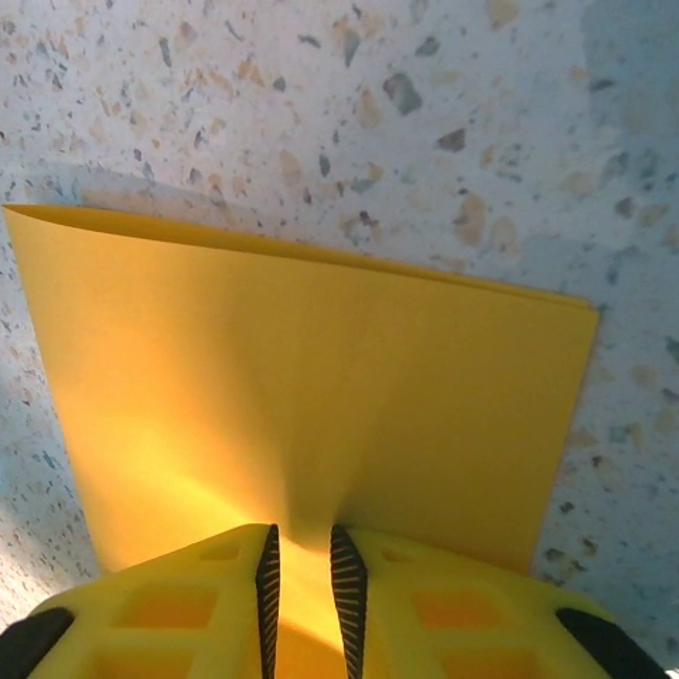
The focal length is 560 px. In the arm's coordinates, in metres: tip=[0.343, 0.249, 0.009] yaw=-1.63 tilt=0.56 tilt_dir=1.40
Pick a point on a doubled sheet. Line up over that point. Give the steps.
Doubled sheet: pixel (302, 368)
Spot straight below the gripper: (313, 548)
Offset right in the image ≈ 0.000 m
Offset up in the image ≈ 0.035 m
Image right, in the arm's axes = (cos(yaw), sin(yaw)) = (cos(-1.63), sin(-1.63)) = (-0.059, -0.998)
Image up, in the arm's axes = (-sin(yaw), cos(yaw)) = (0.998, -0.059)
Move = offset right × image right + offset up × image up = 0.000 × (-0.059, -0.998) + 0.035 × (0.998, -0.059) = (0.035, -0.002) m
Target = tip + move = (0.343, 0.249) + (0.035, -0.002) = (0.378, 0.247) m
Distance to move = √(0.035² + (-0.002)²) = 0.035 m
Lined up already (within 0.02 m)? 0.035 ≥ 0.02, so no
